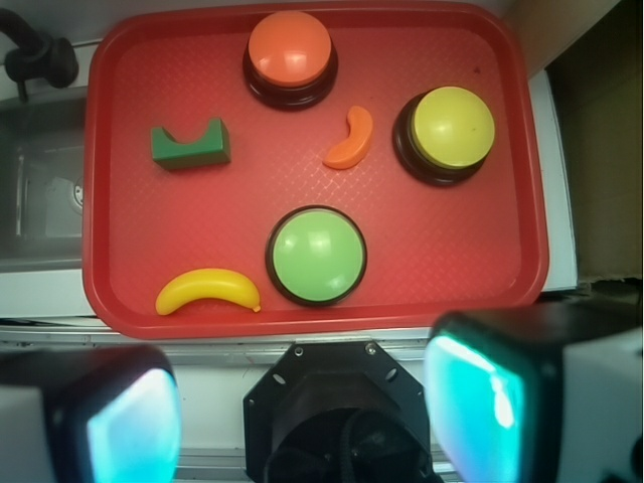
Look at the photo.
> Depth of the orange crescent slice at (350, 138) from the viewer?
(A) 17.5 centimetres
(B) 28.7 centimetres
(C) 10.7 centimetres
(B)
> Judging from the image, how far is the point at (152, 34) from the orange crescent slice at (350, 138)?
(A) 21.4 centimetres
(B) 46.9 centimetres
(A)
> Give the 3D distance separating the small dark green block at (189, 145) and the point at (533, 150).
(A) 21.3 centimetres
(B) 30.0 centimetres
(B)
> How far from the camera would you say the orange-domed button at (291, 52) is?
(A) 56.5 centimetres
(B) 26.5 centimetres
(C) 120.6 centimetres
(B)
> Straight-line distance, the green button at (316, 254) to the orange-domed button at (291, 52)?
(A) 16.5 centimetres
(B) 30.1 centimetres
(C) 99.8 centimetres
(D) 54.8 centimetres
(A)
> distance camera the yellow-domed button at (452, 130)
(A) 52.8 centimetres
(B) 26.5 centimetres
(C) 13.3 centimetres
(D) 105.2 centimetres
(B)
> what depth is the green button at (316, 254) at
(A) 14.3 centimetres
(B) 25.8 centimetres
(B)
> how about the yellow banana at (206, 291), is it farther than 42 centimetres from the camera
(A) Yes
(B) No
(B)
